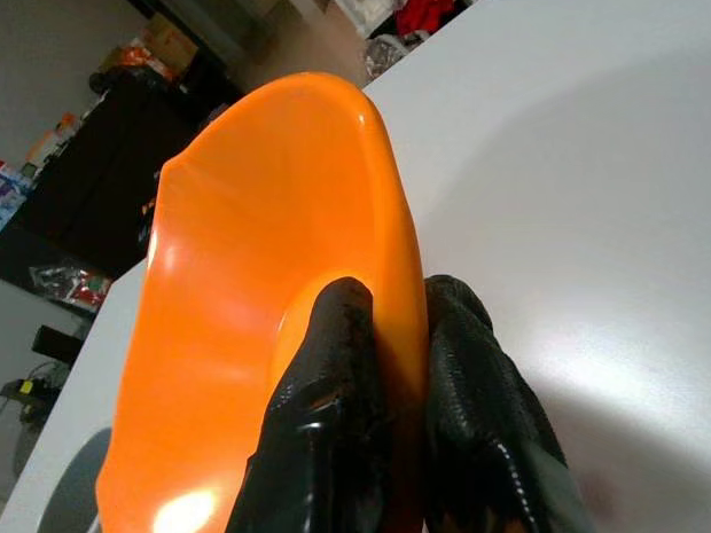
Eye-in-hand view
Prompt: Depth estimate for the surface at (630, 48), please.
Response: 10.8 in

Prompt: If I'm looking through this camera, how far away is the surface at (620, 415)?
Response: 6.9 in

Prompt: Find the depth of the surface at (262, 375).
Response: 8.0 in

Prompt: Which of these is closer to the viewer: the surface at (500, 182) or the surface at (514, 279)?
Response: The surface at (514, 279)

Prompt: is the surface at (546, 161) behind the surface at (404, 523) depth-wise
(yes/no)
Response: Yes

